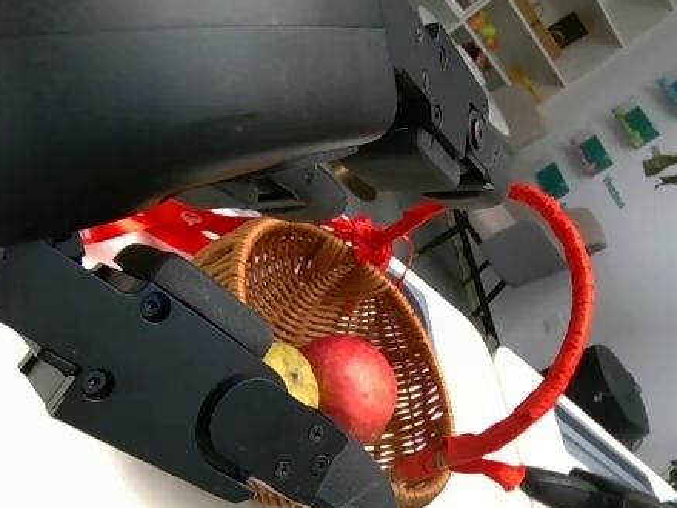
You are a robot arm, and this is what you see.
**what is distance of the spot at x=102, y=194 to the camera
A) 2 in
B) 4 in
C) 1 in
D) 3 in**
D

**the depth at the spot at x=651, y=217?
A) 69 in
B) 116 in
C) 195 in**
B

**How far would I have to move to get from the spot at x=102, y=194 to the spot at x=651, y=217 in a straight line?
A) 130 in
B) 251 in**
A

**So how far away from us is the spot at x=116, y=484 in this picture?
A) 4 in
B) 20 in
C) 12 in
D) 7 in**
C

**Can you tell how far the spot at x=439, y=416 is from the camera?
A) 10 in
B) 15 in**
B

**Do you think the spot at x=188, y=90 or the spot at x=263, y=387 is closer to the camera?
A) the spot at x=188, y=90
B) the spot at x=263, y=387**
A

